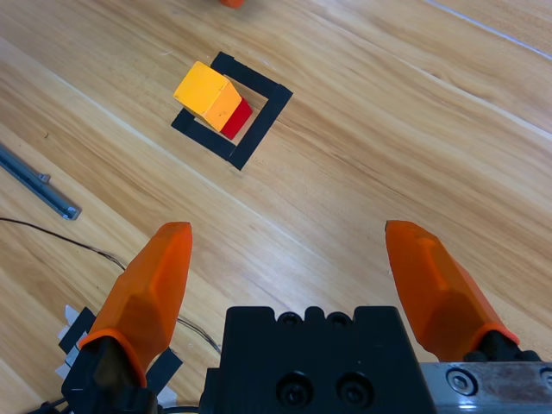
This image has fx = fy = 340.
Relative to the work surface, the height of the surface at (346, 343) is 0.268 meters.
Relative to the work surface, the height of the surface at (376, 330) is 0.264 meters.
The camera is 0.349 meters above the work surface.
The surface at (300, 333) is 0.267 meters above the work surface.
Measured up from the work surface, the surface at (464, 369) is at 0.262 meters.
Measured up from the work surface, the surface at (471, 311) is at 0.240 meters.
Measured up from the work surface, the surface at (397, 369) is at 0.272 meters.
